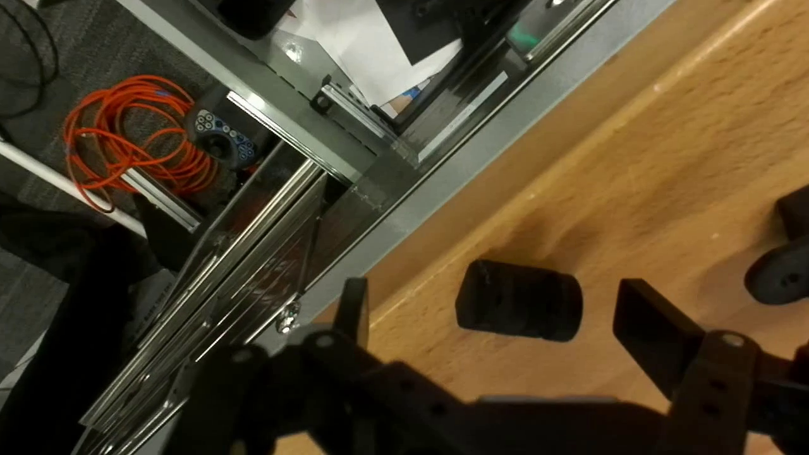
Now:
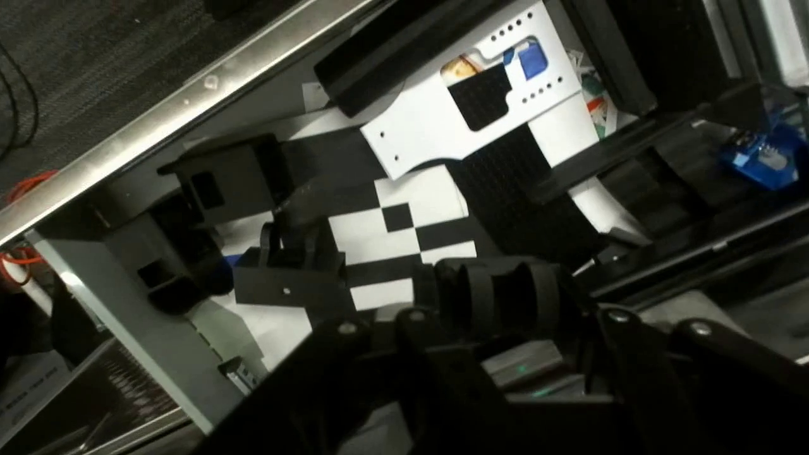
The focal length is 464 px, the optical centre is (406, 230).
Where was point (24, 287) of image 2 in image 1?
[112, 215]
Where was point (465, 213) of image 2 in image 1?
out of view
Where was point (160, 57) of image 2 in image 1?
out of view
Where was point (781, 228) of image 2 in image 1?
out of view
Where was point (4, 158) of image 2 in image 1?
[43, 97]
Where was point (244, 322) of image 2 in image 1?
[320, 45]
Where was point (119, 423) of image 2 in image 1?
[239, 229]
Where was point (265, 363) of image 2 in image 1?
[355, 90]
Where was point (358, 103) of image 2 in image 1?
out of view
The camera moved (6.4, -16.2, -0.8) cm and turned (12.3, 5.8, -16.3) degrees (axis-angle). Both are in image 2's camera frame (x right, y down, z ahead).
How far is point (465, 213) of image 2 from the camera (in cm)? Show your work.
In image 1: out of view, so can't triangulate
Estimated depth ≈ 34.5 cm
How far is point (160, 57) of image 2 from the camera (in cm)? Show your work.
In image 1: out of view, so can't triangulate
Estimated depth ≈ 99.7 cm
